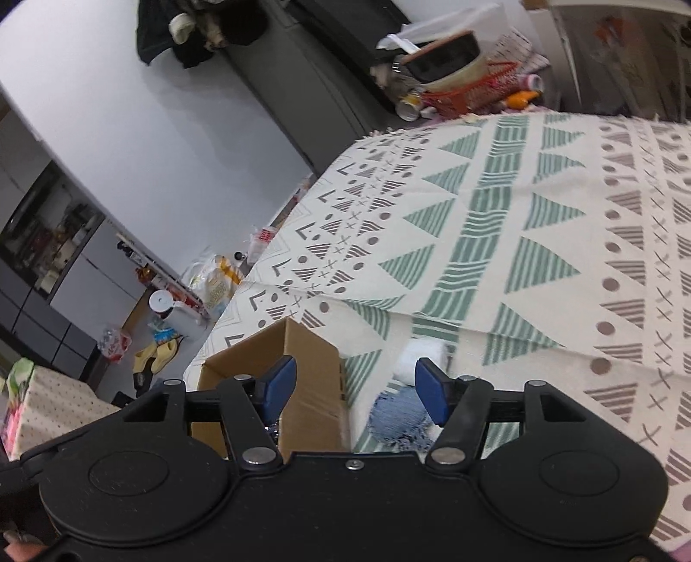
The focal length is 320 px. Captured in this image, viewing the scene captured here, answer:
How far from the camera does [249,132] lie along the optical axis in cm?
145.1

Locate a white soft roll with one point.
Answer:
[421,352]

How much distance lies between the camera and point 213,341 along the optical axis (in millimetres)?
542

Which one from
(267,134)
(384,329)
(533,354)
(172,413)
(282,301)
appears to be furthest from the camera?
(267,134)

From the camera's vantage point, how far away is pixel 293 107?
1.404 m

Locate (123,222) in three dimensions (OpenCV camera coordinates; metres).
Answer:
(-0.982, -0.264, 1.096)

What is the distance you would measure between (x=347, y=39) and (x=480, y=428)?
78.0 centimetres

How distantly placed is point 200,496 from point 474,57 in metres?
0.670

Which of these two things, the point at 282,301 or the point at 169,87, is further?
the point at 169,87

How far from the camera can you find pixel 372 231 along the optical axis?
486mm

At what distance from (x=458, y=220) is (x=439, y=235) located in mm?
33

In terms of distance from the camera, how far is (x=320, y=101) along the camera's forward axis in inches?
51.08

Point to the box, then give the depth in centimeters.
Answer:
(310, 350), 30.9 centimeters

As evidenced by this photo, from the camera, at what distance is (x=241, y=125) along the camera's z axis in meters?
1.406

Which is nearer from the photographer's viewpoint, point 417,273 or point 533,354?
point 533,354

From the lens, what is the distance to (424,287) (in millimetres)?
364

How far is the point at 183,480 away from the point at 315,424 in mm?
228

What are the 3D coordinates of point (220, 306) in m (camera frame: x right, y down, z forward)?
(-0.577, 0.096, 1.307)

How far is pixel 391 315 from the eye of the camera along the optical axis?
13.88 inches

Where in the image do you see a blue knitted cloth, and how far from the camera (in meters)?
[394, 415], 0.269 meters
